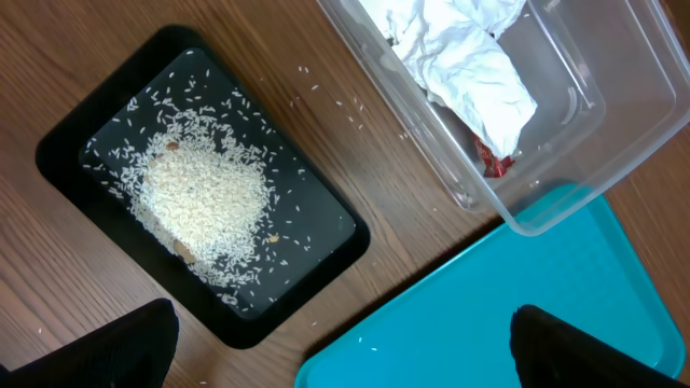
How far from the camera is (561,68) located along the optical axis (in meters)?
0.36

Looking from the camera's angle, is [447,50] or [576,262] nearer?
[447,50]

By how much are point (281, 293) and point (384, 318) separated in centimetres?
11.9

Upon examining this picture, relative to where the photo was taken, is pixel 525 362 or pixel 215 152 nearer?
pixel 525 362

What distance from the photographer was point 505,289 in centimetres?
40.7

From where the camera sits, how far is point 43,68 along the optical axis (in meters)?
0.33

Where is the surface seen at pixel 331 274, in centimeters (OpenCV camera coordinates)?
(-1.7, 8.4, 37.2)

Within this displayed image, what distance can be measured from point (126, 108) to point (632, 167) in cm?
45.1

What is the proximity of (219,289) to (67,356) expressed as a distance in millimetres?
333

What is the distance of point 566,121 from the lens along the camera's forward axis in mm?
372

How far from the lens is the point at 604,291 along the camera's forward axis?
420 mm

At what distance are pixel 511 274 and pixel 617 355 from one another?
371mm

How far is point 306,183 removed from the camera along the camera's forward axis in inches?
14.31

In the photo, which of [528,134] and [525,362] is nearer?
[525,362]

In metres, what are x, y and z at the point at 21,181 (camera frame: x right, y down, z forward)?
(-0.321, -0.013, 0.341)

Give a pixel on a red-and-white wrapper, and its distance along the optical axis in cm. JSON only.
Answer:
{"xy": [495, 161], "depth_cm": 33.1}

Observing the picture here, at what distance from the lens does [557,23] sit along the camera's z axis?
1.124 ft

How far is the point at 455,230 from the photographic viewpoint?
1.282 feet
